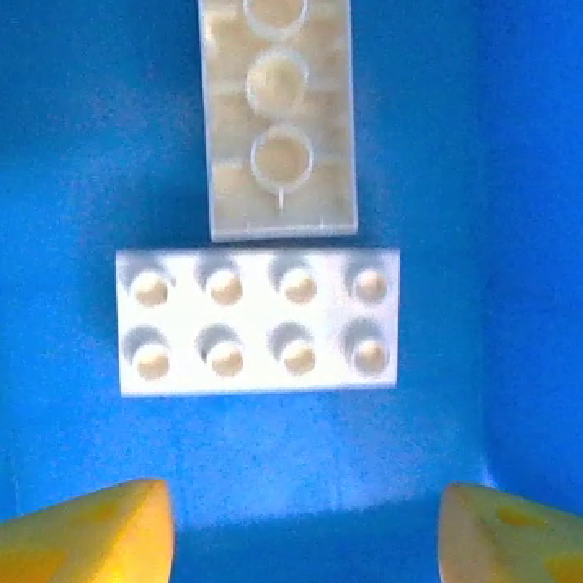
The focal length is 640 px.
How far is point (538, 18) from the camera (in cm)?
13.3
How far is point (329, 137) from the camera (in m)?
0.140
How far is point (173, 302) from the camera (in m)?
0.140
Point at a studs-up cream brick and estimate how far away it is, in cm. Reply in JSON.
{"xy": [260, 320], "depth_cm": 14.3}
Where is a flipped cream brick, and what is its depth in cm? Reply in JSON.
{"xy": [276, 77], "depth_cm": 13.9}
